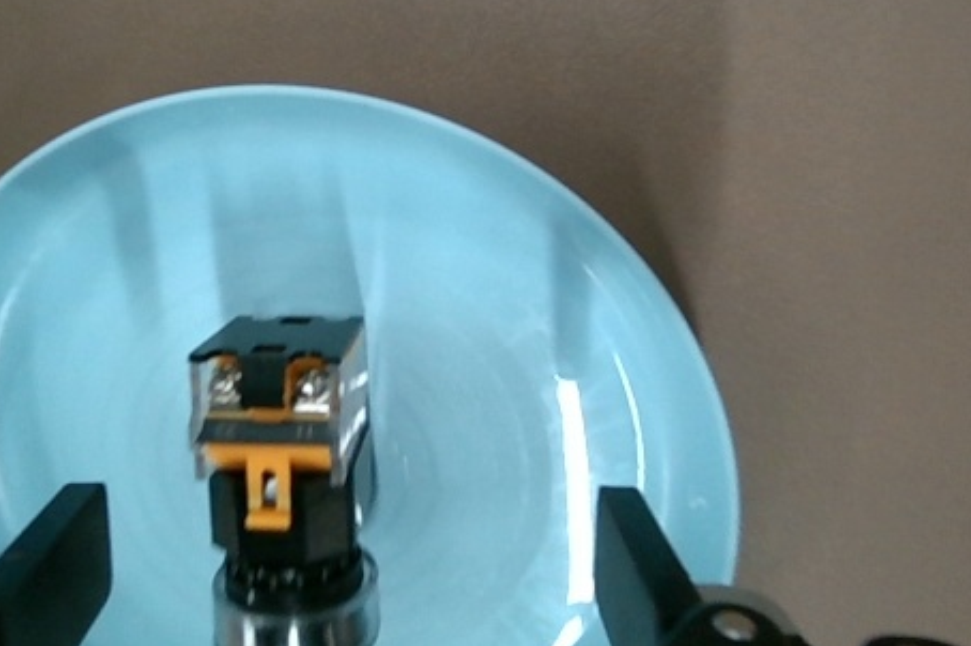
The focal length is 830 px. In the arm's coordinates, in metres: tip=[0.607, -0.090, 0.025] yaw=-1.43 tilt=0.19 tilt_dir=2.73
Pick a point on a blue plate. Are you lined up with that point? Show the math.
Blue plate: at (537, 371)
Where the gripper would land: (352, 532)
Gap right in the image: about 0.037 m
Gap up in the image: about 0.024 m
Image right, in the arm's axes = (cos(yaw), sin(yaw)) = (cos(-1.43), sin(-1.43)) = (0.140, -0.990)
Image up, in the arm's axes = (-sin(yaw), cos(yaw)) = (0.990, 0.140)
Move = gap right * image right + gap up * image up = 0.037 * (0.140, -0.990) + 0.024 * (0.990, 0.140) = (0.029, -0.033) m
New position = tip + move = (0.607, -0.090) + (0.029, -0.033) = (0.636, -0.123) m
Distance to move = sqrt(0.029^2 + (-0.033)^2) = 0.044 m
Lined up (within 0.02 m)? 0.044 >= 0.02, so no
